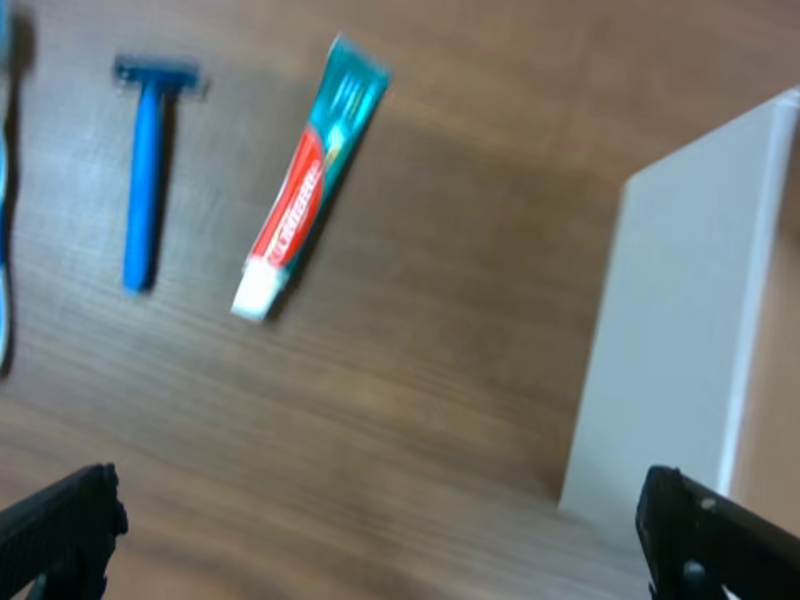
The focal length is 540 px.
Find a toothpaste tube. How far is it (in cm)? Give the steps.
Position in the image: (354, 84)
Endpoints: (258, 319), (364, 54)
Size in the image = √((364 - 258)² + (319 - 54)²) = 285 px
Real size ≈ 14.6 cm
Depth = focal length × real size / size in the image = 540 × 14.6 / 285 = 27.7 cm
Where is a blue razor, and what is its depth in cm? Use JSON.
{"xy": [165, 77], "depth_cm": 26.3}
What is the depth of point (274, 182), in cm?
27.3
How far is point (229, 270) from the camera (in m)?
0.266
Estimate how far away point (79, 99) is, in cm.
26.4
